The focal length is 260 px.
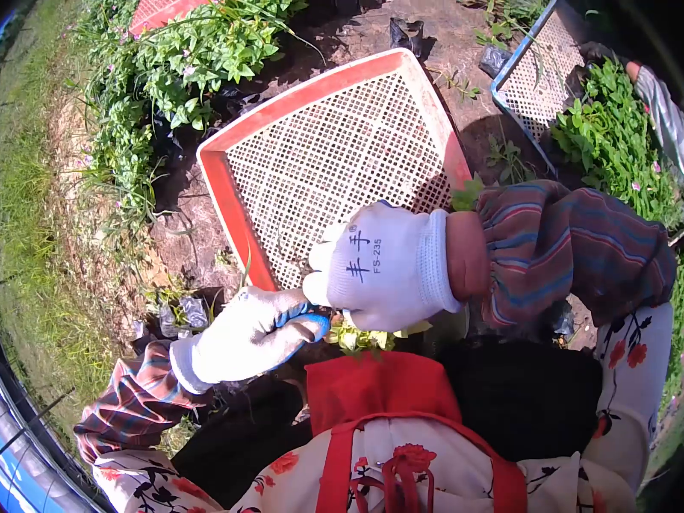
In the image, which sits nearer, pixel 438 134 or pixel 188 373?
pixel 188 373

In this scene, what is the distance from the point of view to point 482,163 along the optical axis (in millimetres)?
400

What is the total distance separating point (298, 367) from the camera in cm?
52.0

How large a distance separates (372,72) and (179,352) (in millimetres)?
474

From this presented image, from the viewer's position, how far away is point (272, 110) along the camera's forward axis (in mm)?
392

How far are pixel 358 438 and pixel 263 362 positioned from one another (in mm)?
117

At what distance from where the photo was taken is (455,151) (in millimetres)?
362

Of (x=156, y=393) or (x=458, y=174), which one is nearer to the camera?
(x=156, y=393)

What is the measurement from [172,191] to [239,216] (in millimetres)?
199

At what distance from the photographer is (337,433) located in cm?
22.0

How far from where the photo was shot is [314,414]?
34.4 cm

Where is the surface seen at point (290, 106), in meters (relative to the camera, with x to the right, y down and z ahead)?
(-0.085, -0.268, 0.405)

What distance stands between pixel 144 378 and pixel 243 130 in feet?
1.385

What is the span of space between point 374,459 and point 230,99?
0.542m

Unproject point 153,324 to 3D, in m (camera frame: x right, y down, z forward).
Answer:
(-0.516, 0.182, 0.567)

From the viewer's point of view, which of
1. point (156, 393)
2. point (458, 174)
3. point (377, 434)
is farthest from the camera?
point (458, 174)

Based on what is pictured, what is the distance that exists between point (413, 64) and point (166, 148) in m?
0.504

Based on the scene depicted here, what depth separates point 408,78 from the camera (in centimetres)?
36.8

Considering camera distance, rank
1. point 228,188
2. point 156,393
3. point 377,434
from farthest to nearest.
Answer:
point 228,188 → point 377,434 → point 156,393

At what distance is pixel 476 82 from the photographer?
1.187ft

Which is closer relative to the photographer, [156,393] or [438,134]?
[156,393]

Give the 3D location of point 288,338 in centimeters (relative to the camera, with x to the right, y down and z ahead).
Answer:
(-4.2, 6.5, 19.6)

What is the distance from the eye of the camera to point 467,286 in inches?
6.18
